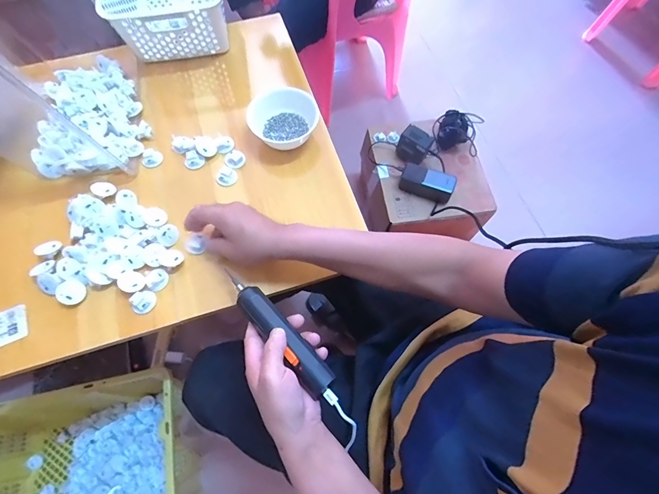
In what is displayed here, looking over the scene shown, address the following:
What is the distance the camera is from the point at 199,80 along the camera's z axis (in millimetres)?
683

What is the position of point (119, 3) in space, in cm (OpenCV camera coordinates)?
(-37.7, -43.7, 60.6)

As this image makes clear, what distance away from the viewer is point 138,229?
1.670 feet

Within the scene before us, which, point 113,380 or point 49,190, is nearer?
point 49,190

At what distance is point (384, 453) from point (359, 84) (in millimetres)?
1308

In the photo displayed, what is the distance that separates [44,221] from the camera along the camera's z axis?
51.9 centimetres

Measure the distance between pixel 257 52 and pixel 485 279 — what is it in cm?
114.4

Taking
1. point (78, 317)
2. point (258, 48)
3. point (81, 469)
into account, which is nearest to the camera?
point (78, 317)

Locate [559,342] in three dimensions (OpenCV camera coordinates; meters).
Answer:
(0.175, 0.073, 0.258)

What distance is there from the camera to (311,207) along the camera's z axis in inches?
21.39

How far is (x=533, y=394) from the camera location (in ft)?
0.851

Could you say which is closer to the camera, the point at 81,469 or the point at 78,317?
the point at 78,317

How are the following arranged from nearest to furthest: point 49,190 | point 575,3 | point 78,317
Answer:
point 78,317 < point 49,190 < point 575,3

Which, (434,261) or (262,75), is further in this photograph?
(262,75)

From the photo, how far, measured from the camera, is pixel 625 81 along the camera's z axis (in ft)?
4.725

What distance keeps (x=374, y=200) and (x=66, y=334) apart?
730 mm

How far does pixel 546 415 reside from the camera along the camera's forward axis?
0.239 metres

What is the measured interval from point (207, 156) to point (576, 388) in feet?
1.831

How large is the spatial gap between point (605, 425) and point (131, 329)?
0.506m

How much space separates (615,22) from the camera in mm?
1746

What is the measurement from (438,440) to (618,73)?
1820mm

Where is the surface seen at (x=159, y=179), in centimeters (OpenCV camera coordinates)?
(-27.8, -11.1, 55.3)

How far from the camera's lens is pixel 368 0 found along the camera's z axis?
0.910 m
